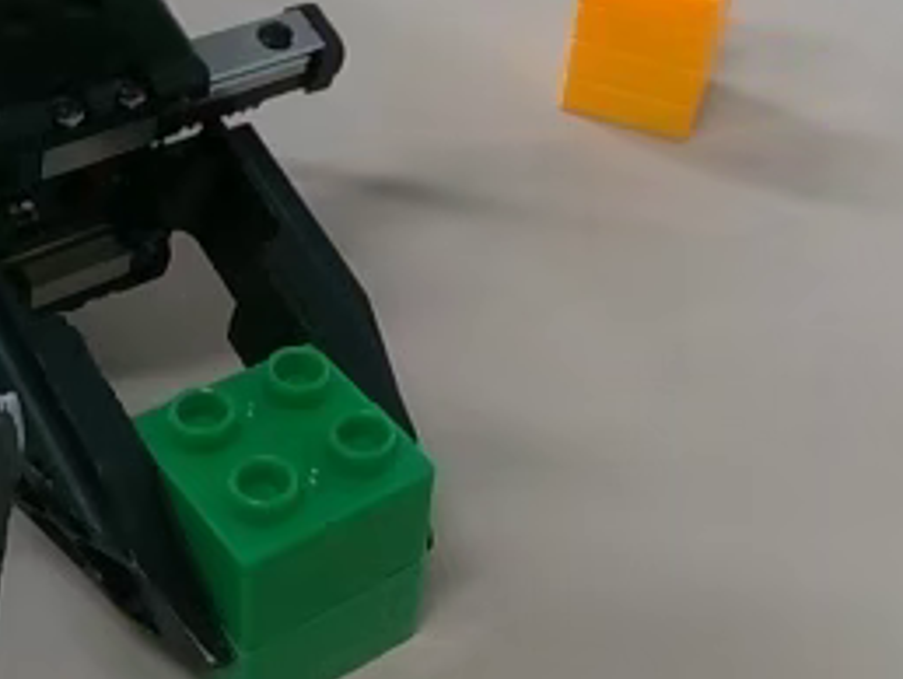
the green cube located at column 288, row 519 longest visible dimension	4.6 centimetres
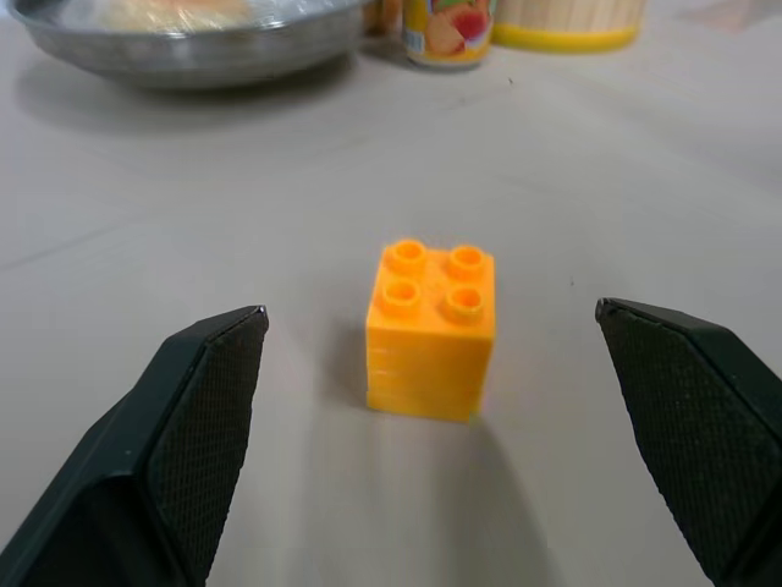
the cube located at column 430, row 329 longest visible dimension	4.6 centimetres
